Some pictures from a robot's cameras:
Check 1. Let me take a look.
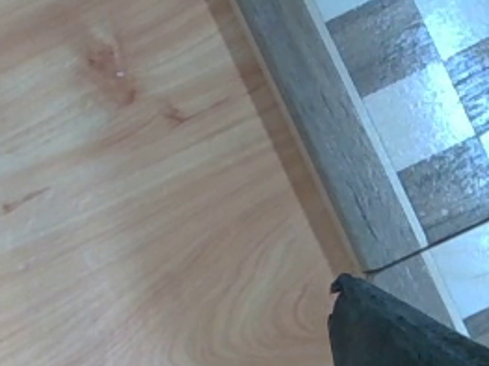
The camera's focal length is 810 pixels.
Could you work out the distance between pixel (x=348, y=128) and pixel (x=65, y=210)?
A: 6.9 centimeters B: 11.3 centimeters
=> B: 11.3 centimeters
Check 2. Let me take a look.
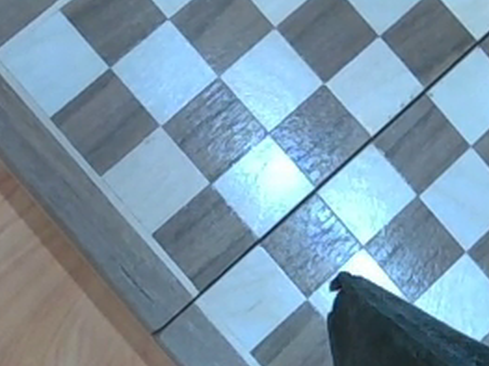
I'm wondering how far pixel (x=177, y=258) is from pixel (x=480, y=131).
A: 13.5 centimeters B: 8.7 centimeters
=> A: 13.5 centimeters
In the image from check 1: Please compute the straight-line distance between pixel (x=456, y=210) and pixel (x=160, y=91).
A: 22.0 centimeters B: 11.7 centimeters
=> B: 11.7 centimeters
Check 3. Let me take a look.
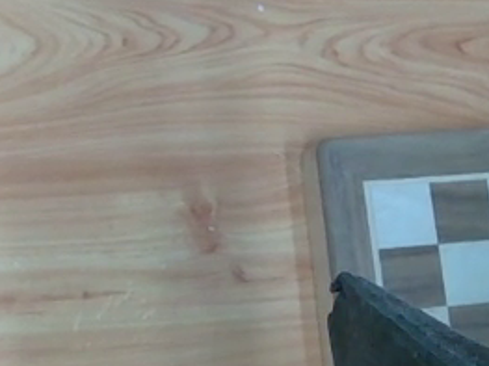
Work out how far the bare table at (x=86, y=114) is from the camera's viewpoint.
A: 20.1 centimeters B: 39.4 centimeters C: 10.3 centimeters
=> B: 39.4 centimeters
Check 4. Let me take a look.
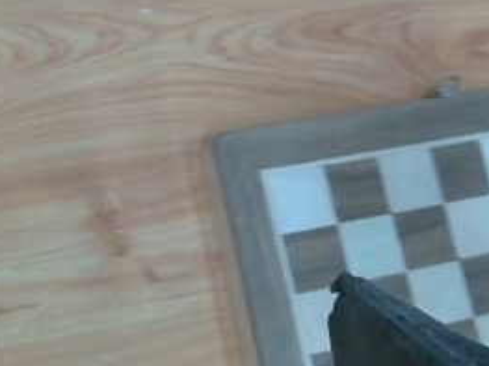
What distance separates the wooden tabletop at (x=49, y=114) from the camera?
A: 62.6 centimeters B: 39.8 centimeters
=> B: 39.8 centimeters
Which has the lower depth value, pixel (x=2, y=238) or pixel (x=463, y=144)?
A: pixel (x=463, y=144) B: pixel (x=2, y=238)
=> B: pixel (x=2, y=238)
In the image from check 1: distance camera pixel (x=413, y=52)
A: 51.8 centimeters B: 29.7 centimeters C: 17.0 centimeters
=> B: 29.7 centimeters
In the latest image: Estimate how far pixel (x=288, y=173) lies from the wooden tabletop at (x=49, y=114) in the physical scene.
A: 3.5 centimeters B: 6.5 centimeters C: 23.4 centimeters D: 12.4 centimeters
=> D: 12.4 centimeters
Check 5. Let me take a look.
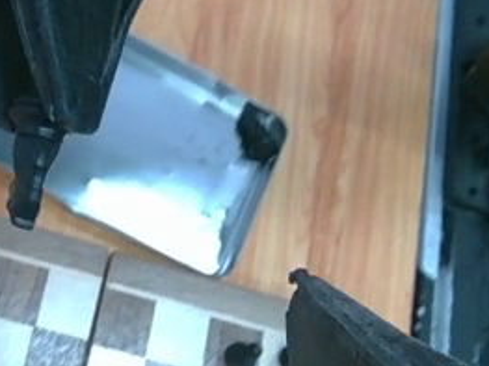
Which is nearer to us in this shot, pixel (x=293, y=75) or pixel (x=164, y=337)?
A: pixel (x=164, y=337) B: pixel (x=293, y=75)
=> A: pixel (x=164, y=337)
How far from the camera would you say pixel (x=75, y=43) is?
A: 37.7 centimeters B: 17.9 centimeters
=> B: 17.9 centimeters
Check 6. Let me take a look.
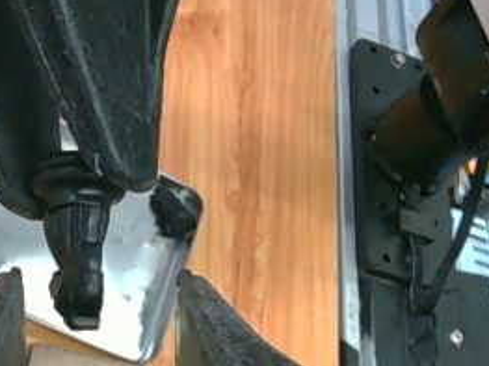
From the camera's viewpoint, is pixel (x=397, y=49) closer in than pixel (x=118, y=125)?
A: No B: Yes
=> A: No
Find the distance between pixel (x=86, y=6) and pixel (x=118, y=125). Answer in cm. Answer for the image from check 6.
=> 2.1 centimeters
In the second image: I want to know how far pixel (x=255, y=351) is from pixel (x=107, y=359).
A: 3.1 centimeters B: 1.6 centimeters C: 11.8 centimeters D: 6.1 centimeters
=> D: 6.1 centimeters
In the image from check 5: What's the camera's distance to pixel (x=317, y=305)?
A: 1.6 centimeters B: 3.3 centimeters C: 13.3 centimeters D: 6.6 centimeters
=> C: 13.3 centimeters
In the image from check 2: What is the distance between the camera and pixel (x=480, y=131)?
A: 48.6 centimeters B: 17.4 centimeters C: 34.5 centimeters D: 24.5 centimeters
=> C: 34.5 centimeters
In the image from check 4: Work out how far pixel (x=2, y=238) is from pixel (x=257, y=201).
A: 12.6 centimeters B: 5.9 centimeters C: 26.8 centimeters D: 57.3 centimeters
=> A: 12.6 centimeters
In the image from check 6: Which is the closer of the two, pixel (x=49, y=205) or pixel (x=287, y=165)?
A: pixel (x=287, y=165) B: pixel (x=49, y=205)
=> B: pixel (x=49, y=205)
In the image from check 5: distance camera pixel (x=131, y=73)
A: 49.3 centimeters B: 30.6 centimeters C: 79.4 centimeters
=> A: 49.3 centimeters
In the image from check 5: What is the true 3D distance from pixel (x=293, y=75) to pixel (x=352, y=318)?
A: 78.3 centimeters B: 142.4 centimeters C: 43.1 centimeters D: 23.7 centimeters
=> C: 43.1 centimeters
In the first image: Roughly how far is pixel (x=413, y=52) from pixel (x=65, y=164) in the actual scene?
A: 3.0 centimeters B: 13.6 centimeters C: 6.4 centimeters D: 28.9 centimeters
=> B: 13.6 centimeters
